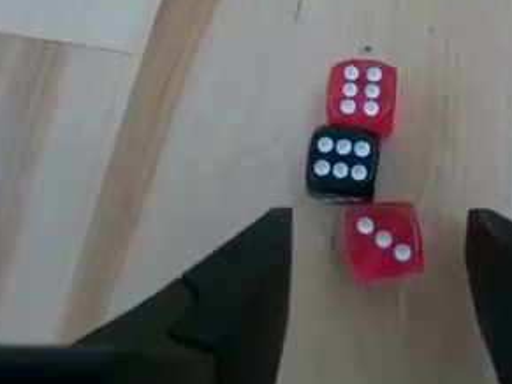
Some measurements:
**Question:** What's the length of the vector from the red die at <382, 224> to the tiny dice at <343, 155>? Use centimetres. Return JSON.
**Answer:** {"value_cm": 1.5}

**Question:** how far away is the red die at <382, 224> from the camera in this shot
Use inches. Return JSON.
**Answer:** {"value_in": 4.3}

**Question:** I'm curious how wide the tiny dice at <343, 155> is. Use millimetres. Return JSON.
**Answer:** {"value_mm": 14}

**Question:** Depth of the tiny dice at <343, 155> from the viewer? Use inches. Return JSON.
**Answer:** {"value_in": 4.4}

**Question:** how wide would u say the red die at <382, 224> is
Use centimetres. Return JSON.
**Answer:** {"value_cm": 1.4}

